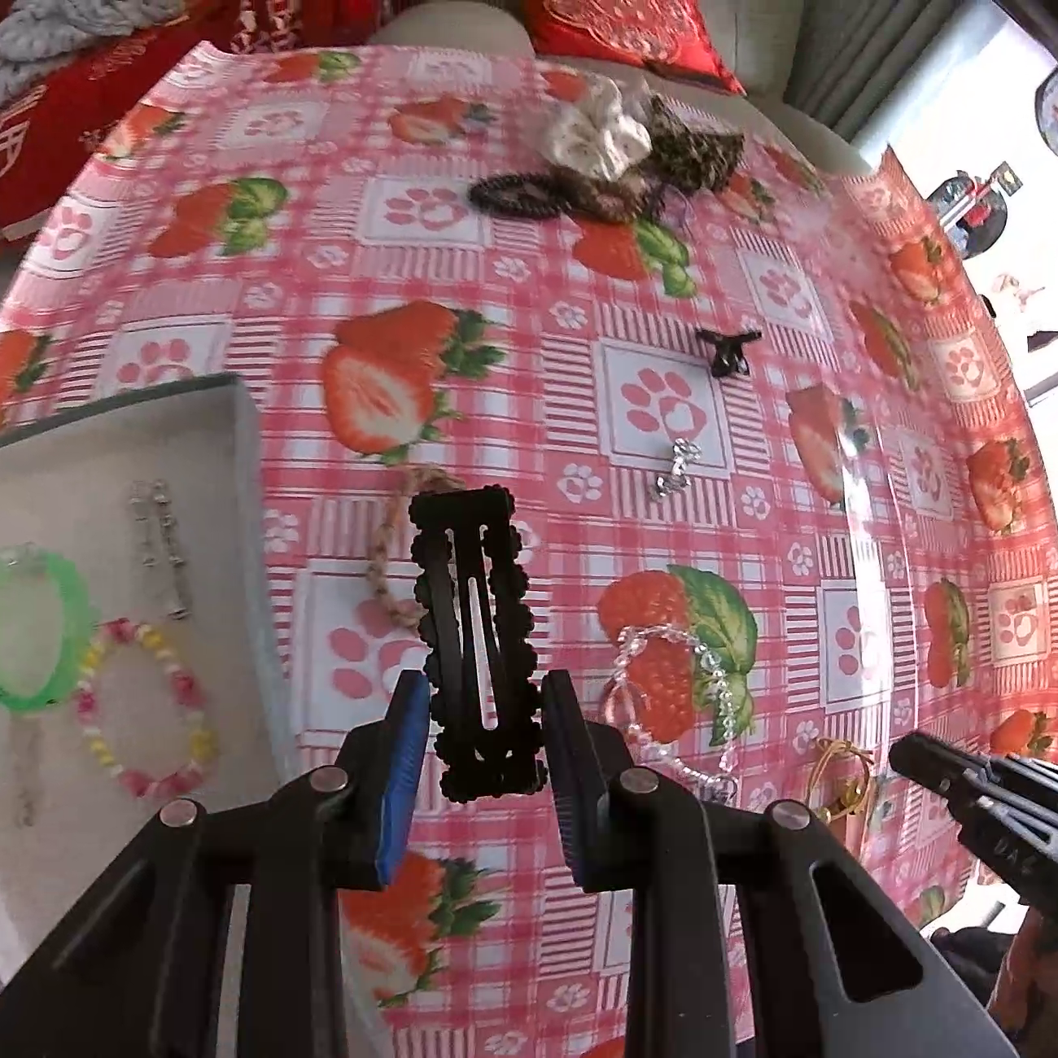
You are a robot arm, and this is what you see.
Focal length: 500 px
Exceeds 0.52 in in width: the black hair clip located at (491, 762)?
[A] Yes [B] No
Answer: [A] Yes
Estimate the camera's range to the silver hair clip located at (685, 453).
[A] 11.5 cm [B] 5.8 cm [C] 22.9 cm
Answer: [C] 22.9 cm
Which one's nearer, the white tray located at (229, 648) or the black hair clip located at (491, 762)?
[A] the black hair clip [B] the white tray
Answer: [A] the black hair clip
